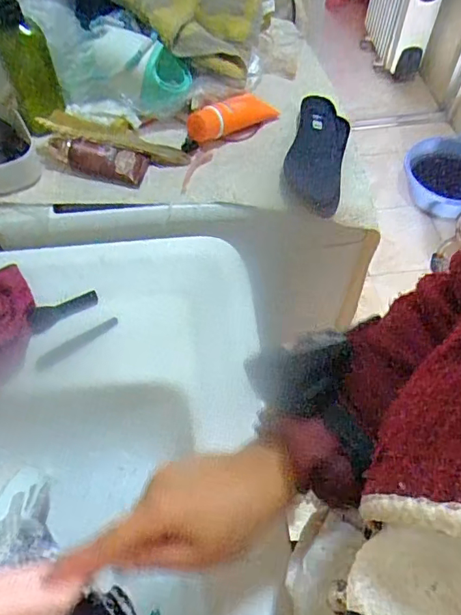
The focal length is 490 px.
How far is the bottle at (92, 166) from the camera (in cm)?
59.2
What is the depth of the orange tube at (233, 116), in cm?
64.8
